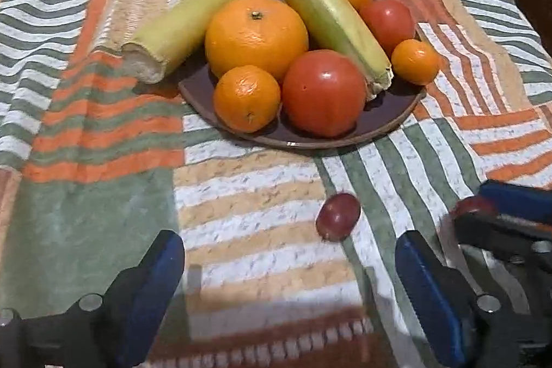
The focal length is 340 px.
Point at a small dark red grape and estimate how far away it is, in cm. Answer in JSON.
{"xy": [339, 212], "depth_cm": 16.2}
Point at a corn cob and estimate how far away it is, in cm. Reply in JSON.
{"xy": [333, 23], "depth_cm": 20.3}
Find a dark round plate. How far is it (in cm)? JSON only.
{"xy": [385, 111], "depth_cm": 21.4}
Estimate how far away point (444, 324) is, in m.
0.070
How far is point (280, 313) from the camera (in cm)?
14.1
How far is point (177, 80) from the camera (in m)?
0.213
